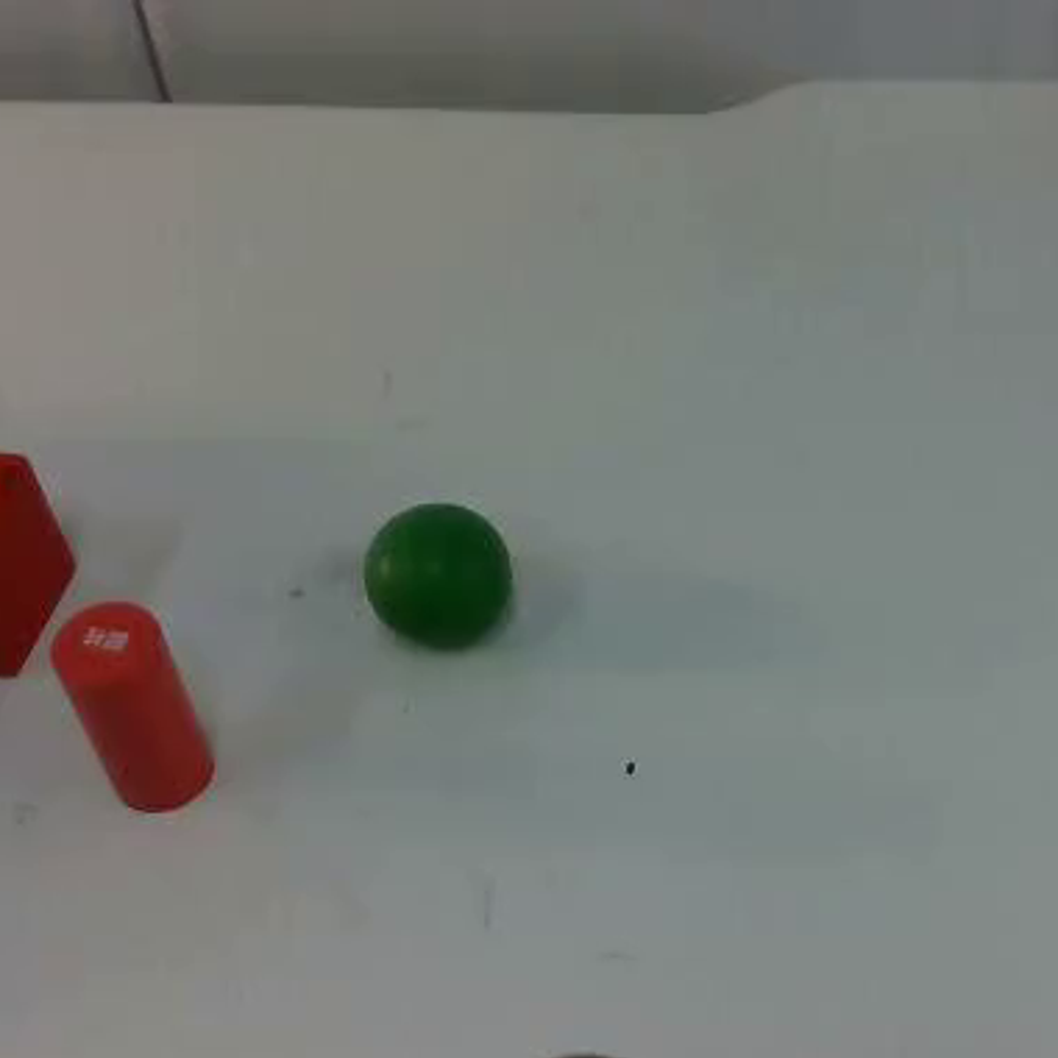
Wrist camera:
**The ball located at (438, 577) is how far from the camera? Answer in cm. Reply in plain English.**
From the viewpoint of this photo, the ball located at (438, 577) is 50.9 cm away.

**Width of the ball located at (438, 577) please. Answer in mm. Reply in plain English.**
A grasp on the ball located at (438, 577) requires a jaw opening of about 44 mm.

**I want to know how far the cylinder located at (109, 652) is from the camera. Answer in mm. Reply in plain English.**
The camera sees the cylinder located at (109, 652) at a depth of 454 mm.

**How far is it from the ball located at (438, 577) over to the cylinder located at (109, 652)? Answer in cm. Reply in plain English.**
A straight line from the ball located at (438, 577) to the cylinder located at (109, 652) would be 9.9 cm long.

